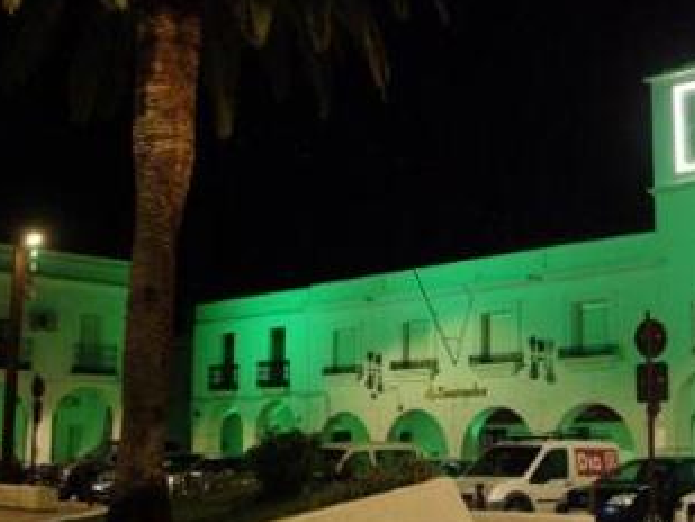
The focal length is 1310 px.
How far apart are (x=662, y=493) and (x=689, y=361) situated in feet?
38.4

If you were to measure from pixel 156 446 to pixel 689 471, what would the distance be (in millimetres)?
13256

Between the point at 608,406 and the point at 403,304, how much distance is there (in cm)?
950

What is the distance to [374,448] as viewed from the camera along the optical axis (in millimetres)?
29590

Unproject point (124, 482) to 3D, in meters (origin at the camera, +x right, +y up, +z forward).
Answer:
(-2.80, -2.81, 17.08)

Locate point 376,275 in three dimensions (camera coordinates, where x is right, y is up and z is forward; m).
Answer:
(1.05, -0.52, 46.99)

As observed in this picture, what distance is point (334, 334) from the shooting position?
48.5 meters

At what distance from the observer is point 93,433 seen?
57334mm

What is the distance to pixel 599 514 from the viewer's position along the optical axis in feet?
82.2

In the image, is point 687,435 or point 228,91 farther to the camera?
point 687,435

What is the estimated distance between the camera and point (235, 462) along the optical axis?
3214 centimetres

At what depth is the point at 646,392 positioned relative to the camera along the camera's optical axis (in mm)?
21737

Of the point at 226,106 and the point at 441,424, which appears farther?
the point at 441,424

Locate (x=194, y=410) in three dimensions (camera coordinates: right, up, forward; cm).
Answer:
(-621, -612, 5479)

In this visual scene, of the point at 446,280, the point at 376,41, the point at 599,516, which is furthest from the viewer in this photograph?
the point at 446,280

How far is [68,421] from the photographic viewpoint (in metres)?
56.5

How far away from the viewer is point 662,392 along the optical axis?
21.8 meters

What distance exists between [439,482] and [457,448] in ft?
81.6

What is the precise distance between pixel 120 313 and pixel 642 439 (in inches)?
1026

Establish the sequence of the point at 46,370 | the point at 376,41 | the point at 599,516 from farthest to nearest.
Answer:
the point at 46,370 → the point at 599,516 → the point at 376,41

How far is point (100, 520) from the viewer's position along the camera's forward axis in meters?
20.0

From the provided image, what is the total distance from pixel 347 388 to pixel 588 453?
20307 millimetres

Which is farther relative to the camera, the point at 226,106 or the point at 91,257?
the point at 91,257
